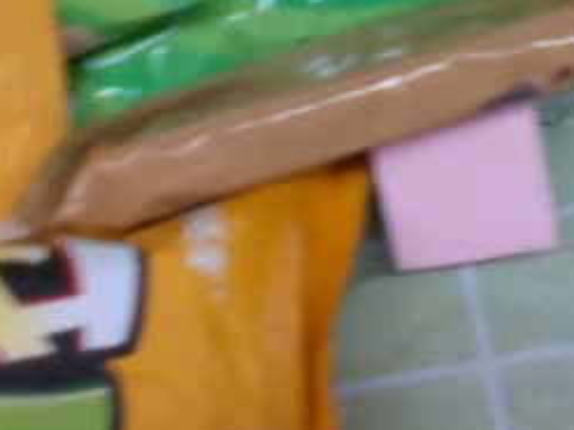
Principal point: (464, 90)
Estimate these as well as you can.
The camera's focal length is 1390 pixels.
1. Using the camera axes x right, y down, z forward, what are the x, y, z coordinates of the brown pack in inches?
(-1.0, 0.1, 11.0)
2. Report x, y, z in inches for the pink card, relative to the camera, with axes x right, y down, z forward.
(0.0, 0.8, 11.7)
